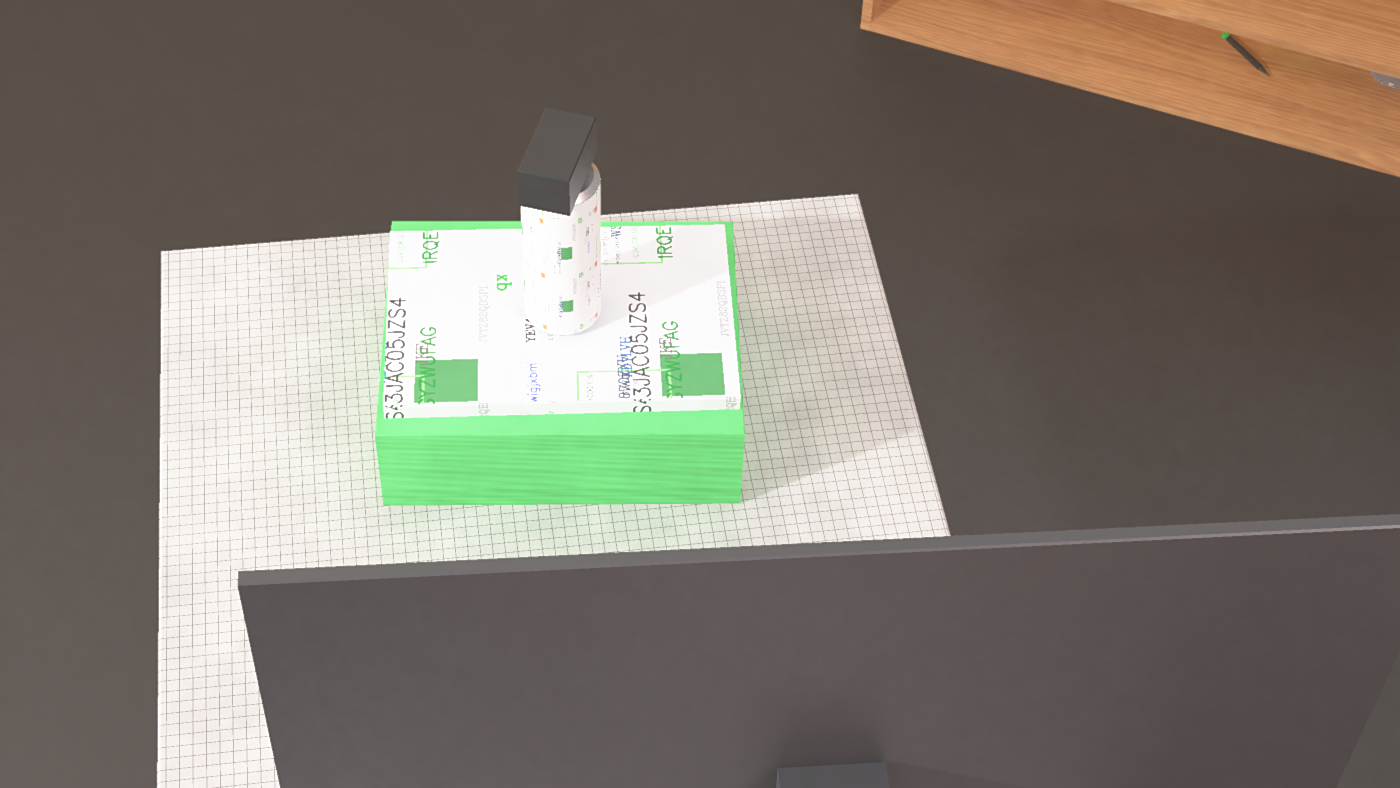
distance camera the book at (524, 369)
a) 1.0 metres
b) 1.6 metres
b) 1.6 metres

distance camera the can at (564, 263)
a) 0.4 metres
b) 1.5 metres
c) 0.8 metres
d) 3.1 metres
b) 1.5 metres

distance camera the point at (358, 759)
a) 11.5 metres
b) 1.1 metres
c) 5.3 metres
d) 2.4 metres
b) 1.1 metres

distance camera the point at (1246, 532)
a) 1.0 metres
b) 0.7 metres
a) 1.0 metres

distance camera the point at (833, 480)
a) 2.7 metres
b) 4.5 metres
c) 1.6 metres
c) 1.6 metres

